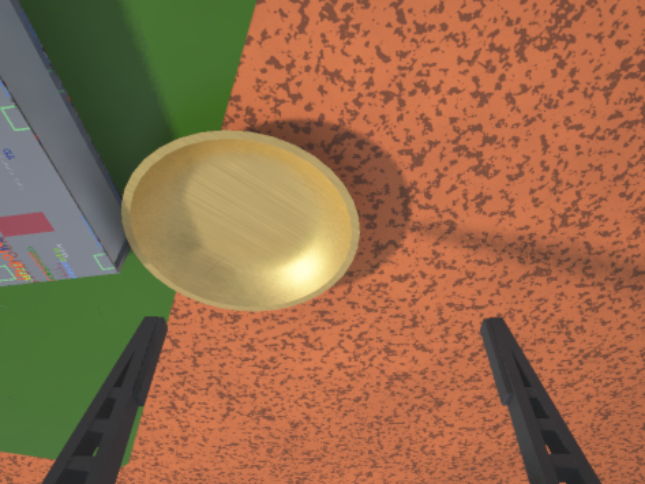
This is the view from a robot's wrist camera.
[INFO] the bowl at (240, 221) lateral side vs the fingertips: Left
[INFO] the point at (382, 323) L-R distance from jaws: Right: 1.1 inches
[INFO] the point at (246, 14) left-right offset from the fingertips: Left: 0.9 inches
